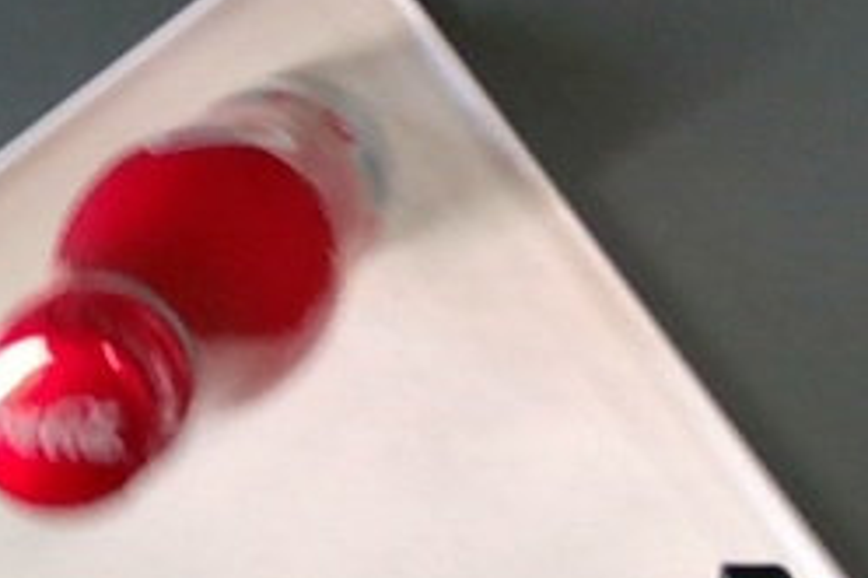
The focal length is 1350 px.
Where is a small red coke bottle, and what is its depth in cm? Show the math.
Location: (208, 246)
Edge pixels: (77, 199), (260, 382)
Span in the image = √((260 − 77)² + (382 − 199)²) = 259 px
True span ≈ 4.7 cm
Distance from the camera = focal length × true span / span in the image = 1350 × 4.7 / 259 = 24.5 cm
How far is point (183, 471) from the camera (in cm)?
36.1
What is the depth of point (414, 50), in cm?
34.4
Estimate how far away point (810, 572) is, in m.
0.35
